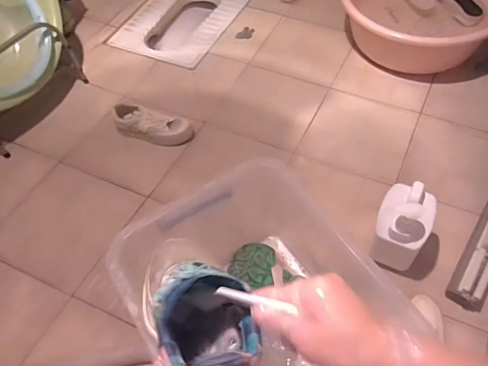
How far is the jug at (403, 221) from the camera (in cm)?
87.4
